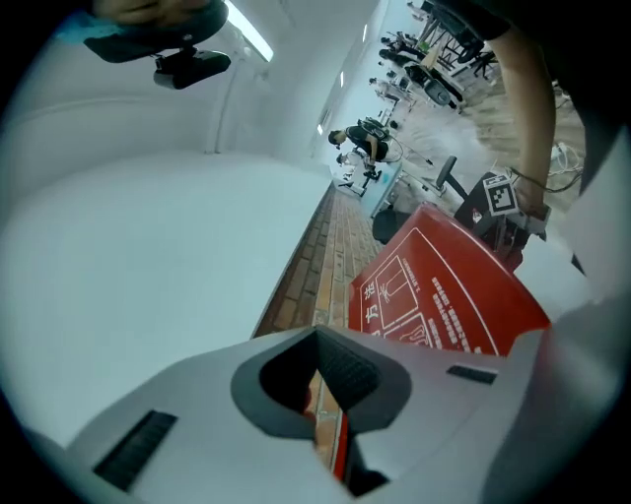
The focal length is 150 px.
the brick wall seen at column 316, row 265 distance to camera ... 69.1 cm
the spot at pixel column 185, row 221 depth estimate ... 37.8 cm
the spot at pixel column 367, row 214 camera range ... 205.3 cm
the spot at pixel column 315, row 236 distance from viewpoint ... 90.8 cm
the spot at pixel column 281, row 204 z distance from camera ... 75.1 cm
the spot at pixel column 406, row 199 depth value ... 242.7 cm
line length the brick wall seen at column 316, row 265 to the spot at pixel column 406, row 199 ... 266.5 cm
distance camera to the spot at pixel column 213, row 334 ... 20.2 cm
